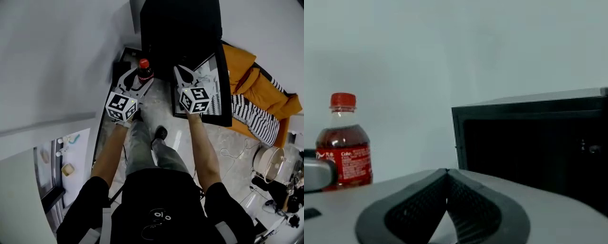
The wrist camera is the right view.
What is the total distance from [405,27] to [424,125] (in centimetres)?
50.9

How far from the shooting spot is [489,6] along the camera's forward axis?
558 mm

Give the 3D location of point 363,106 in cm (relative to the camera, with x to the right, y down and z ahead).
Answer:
(-36.8, -5.3, 50.2)

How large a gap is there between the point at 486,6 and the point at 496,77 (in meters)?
0.369

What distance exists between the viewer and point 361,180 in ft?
0.427

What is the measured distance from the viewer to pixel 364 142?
14.0 centimetres

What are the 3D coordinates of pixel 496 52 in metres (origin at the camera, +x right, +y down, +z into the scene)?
(0.194, -0.320, 0.608)

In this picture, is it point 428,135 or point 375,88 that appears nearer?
point 375,88

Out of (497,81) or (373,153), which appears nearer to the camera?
(373,153)

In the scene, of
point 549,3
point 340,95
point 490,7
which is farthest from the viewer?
point 490,7

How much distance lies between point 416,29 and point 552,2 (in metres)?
0.645

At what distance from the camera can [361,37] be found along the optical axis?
0.467m

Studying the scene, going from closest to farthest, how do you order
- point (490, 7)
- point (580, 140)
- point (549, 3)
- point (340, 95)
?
1. point (340, 95)
2. point (580, 140)
3. point (549, 3)
4. point (490, 7)

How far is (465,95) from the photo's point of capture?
75.9 centimetres

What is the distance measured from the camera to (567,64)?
1.405 feet

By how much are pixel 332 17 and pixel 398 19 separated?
311mm

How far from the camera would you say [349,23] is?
0.422m

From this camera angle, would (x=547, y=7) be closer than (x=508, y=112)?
No

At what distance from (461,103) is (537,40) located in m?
0.484

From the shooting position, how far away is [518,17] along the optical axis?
1.612ft

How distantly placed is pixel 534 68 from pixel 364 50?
711 mm

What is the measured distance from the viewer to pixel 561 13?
1.231 feet

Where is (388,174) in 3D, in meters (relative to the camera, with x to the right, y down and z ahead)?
(-0.290, 0.233, 0.580)
